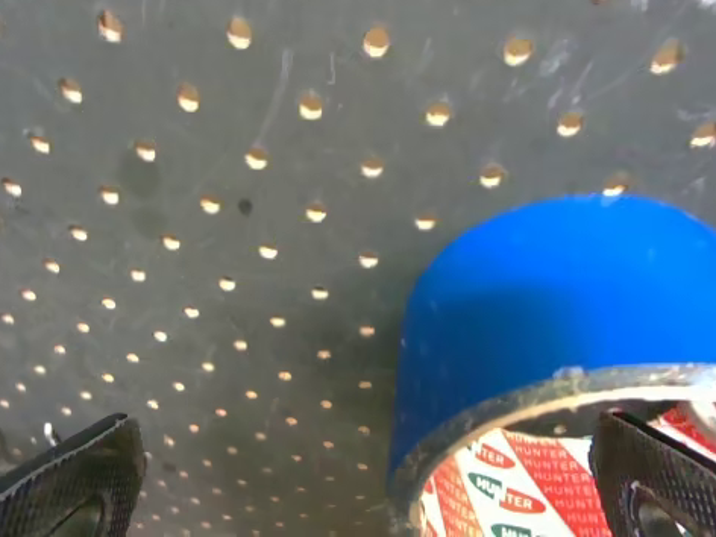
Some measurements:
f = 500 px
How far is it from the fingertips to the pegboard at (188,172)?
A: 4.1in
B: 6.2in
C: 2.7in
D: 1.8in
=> C
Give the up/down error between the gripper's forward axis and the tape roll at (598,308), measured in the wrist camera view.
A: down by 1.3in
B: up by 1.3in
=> B
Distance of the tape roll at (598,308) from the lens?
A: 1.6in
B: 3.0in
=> B
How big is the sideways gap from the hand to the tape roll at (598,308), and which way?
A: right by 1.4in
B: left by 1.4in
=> A
